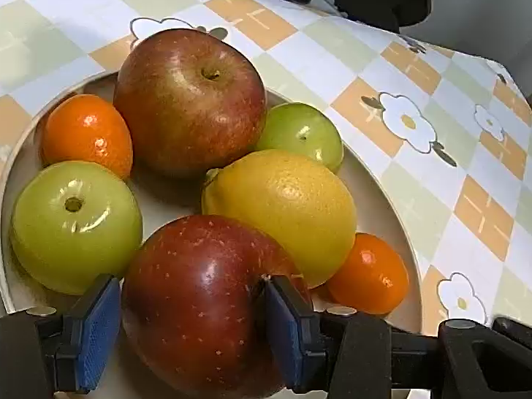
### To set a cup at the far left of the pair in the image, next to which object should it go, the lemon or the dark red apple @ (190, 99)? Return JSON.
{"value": "the dark red apple"}

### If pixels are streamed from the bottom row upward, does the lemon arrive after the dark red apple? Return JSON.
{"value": "no"}

